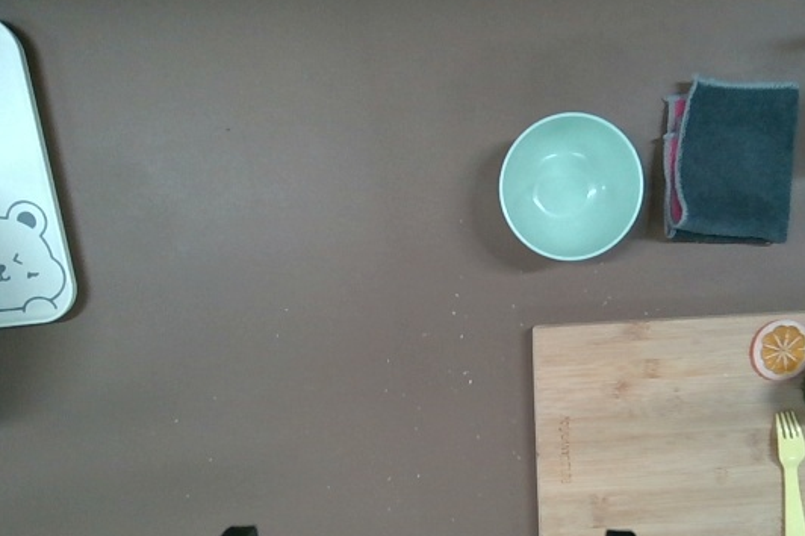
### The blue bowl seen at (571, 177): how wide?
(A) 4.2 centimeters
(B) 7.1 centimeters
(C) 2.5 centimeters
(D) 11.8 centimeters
D

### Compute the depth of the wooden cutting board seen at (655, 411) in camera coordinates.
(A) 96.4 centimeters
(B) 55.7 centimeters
B

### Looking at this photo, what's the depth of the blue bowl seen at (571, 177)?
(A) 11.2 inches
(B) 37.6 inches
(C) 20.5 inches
C

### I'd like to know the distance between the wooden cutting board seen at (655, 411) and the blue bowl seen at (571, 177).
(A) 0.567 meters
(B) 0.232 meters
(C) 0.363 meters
B

